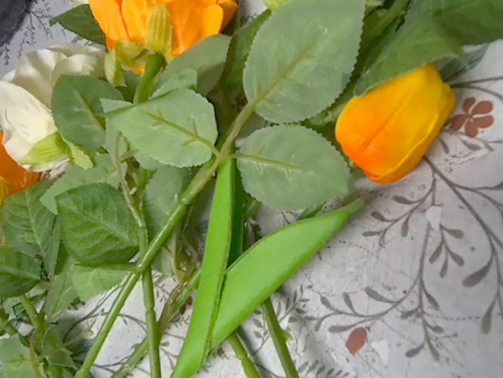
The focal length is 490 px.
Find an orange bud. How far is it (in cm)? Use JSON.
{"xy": [389, 124], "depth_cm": 17.6}
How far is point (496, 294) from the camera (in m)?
0.175
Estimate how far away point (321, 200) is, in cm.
19.9
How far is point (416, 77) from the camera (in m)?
0.174
